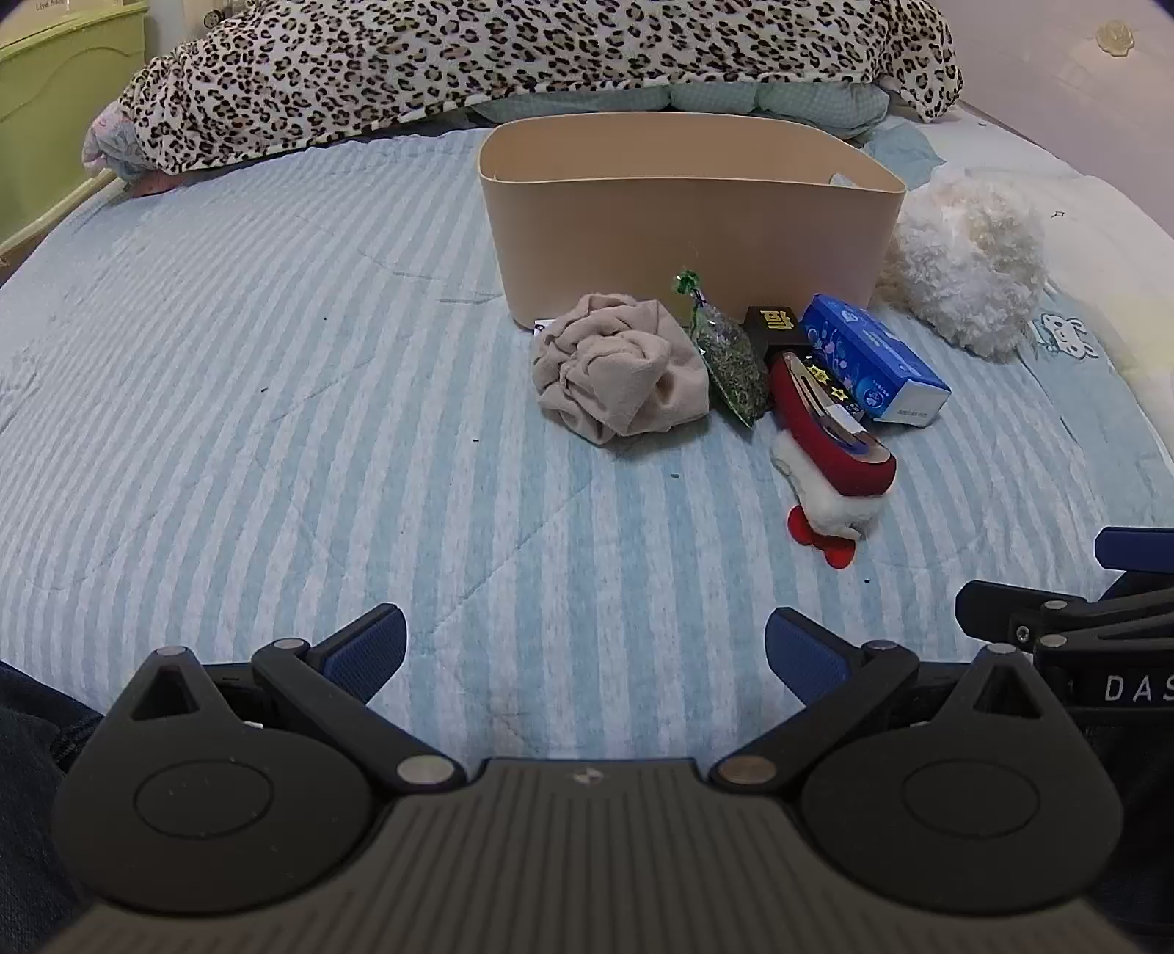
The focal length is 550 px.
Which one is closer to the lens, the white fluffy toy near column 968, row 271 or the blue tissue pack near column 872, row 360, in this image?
blue tissue pack

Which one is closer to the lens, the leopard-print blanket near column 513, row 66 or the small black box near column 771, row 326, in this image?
small black box

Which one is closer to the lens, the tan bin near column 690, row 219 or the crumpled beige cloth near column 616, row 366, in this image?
crumpled beige cloth

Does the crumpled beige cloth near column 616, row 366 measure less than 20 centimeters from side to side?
yes

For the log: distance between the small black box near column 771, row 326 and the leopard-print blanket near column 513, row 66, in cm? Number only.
60.4

